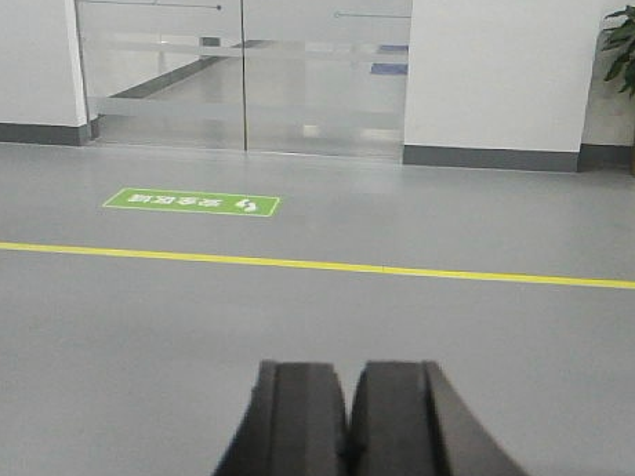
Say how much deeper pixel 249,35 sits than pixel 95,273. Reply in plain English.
Compared with pixel 95,273, pixel 249,35 is farther from the lens by 4.3 feet.
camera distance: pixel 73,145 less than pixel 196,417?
nope
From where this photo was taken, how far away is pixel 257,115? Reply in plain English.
From the viewpoint of this photo, pixel 257,115 is 12.5 feet away.
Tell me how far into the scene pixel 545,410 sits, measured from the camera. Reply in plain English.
From the look of it, pixel 545,410 is 5.4 feet from the camera.
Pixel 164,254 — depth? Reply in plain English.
From where the picture was taken, pixel 164,254 is about 8.2 feet away.
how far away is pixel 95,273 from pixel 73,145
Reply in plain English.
The distance of pixel 73,145 from pixel 95,273 is about 6.0 feet.
